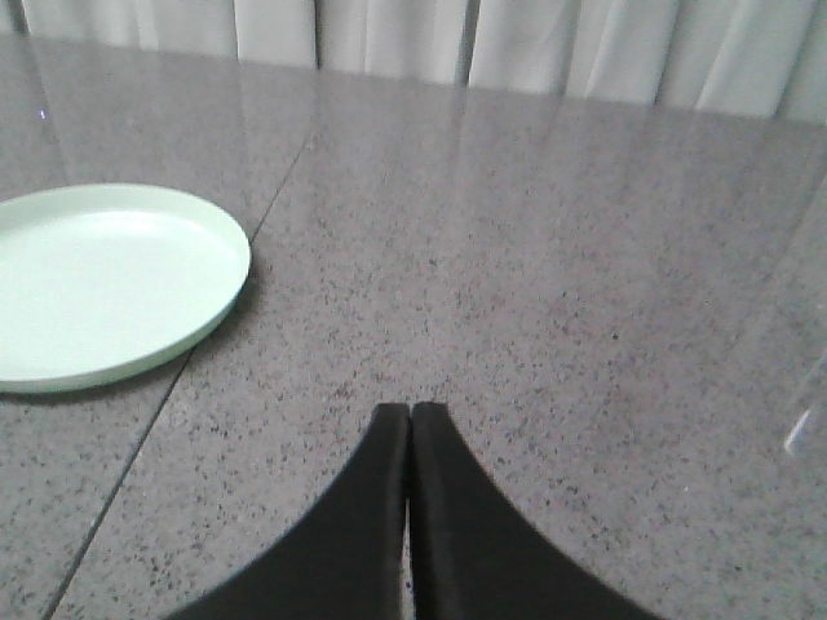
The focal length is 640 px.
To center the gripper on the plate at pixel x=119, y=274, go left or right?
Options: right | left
left
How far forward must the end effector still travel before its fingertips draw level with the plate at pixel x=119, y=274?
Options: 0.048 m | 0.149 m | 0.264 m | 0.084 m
0.264 m
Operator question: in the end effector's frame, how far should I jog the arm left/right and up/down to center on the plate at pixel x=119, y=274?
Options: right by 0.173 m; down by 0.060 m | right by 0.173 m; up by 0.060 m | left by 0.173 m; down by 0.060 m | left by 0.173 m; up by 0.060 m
left by 0.173 m; down by 0.060 m
